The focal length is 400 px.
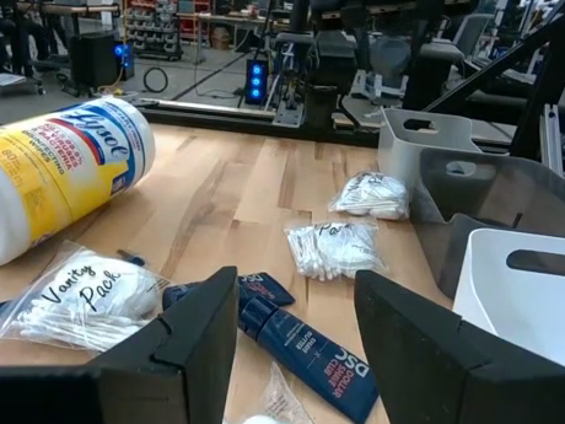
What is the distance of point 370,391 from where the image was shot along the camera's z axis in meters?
0.252

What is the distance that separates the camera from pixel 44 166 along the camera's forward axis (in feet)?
1.045

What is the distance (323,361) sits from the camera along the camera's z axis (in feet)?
0.863

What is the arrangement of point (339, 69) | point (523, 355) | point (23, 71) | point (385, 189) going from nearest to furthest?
1. point (523, 355)
2. point (385, 189)
3. point (339, 69)
4. point (23, 71)

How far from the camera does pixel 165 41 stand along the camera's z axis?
3.763 m

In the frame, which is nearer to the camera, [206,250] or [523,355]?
[523,355]

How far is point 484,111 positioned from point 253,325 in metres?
0.729

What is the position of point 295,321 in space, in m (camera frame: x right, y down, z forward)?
(0.009, 0.078, 0.285)

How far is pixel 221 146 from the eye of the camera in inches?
23.82

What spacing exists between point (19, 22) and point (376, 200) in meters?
3.800

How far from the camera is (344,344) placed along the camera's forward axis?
0.301 meters

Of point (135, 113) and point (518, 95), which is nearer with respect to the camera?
point (135, 113)

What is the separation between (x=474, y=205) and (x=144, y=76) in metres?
3.307

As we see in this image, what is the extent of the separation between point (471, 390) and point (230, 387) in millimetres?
224

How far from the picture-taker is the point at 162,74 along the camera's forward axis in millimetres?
3364

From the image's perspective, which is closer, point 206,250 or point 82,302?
point 82,302

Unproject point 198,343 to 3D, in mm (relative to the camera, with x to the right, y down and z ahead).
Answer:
(-14, 22, 65)

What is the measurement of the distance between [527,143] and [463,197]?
0.277 metres

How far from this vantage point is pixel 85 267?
0.939ft

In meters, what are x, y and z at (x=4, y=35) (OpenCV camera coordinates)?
(-2.304, -1.466, 3.149)

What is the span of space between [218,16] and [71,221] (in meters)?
3.631

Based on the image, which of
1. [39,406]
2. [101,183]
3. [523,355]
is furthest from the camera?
[101,183]

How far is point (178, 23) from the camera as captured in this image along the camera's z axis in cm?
363.3
